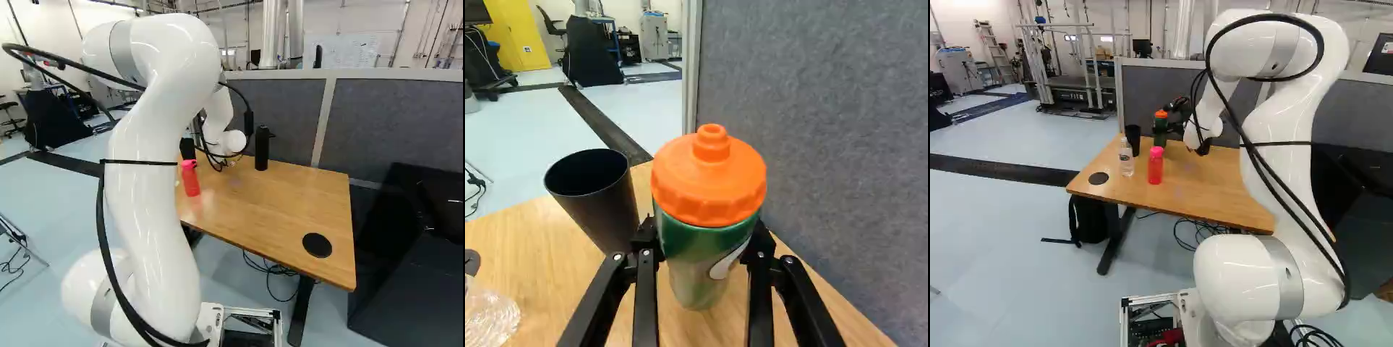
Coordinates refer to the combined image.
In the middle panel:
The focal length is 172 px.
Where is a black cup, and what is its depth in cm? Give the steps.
Location: (599, 205)
Opposite edges: (576, 221), (629, 173)
Span in the image = √((629 − 576)² + (221 − 173)²) = 72 px
Physical span ≈ 8.7 cm
Distance from the camera = focal length × physical span ÷ span in the image = 172 × 8.7 ÷ 72 = 20.8 cm
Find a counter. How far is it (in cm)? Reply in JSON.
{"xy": [544, 261], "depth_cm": 28.1}
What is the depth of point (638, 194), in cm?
40.6
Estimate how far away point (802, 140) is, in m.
0.267
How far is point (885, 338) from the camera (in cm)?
23.3
